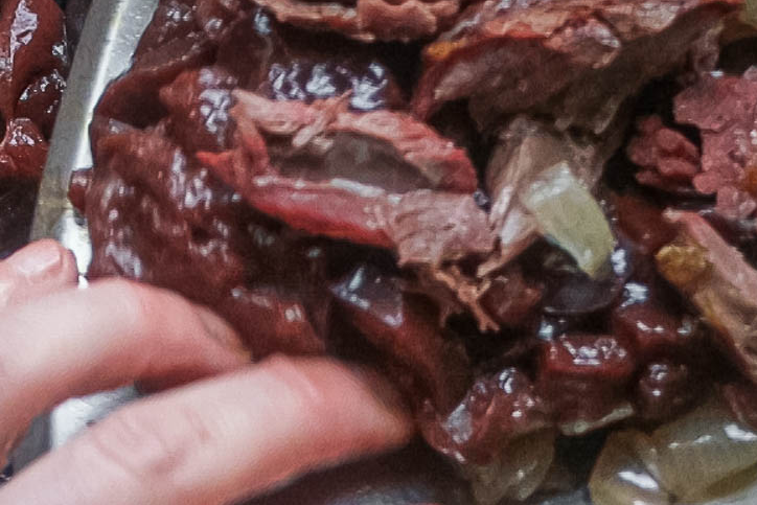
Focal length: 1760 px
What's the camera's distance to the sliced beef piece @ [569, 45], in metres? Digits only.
0.256

